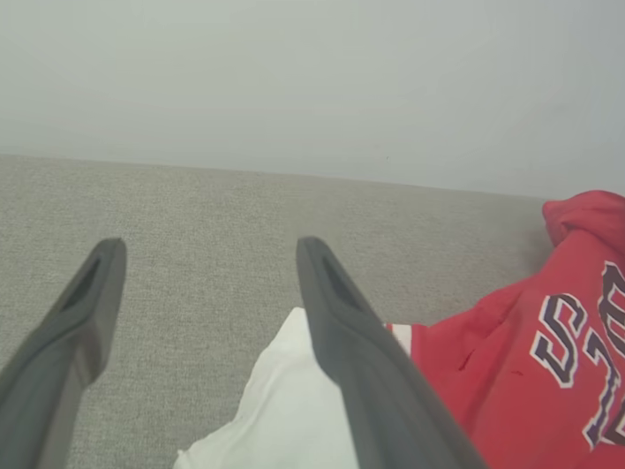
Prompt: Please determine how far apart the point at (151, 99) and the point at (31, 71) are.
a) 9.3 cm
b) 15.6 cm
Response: b) 15.6 cm

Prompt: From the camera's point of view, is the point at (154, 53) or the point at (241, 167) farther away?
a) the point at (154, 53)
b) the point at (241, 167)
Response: b) the point at (241, 167)

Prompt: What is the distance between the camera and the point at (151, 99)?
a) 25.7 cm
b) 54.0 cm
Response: b) 54.0 cm

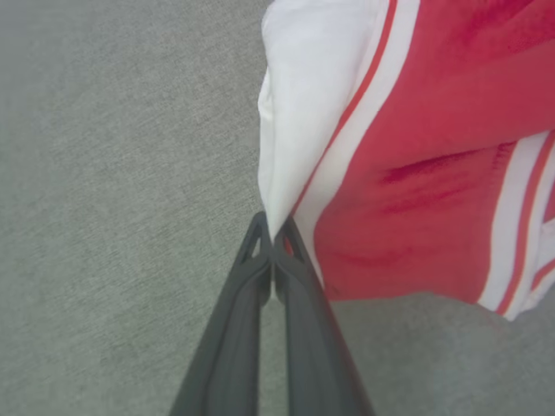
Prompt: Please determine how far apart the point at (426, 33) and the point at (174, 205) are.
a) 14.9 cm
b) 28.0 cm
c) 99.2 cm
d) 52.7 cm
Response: a) 14.9 cm

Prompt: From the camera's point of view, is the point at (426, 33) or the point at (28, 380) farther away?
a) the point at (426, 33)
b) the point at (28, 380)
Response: b) the point at (28, 380)

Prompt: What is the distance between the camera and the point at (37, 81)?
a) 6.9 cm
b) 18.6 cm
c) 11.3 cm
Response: b) 18.6 cm

